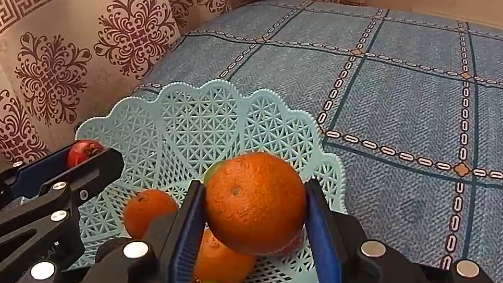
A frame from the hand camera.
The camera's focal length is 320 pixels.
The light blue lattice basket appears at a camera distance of 25.9 centimeters.
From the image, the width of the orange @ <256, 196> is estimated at 3.4 centimeters.
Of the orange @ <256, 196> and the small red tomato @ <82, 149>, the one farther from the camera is the small red tomato.
